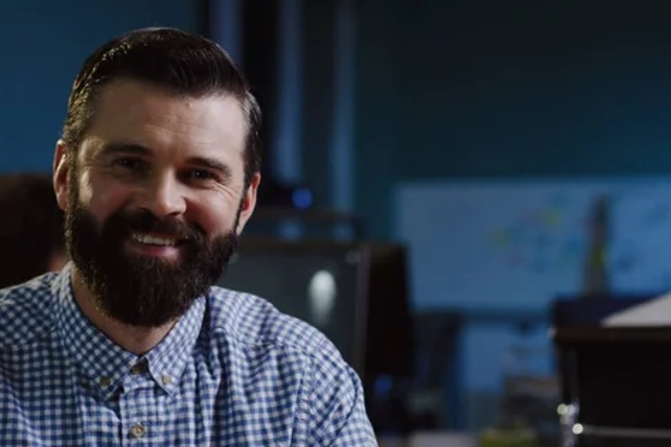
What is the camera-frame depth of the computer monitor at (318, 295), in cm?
253.3
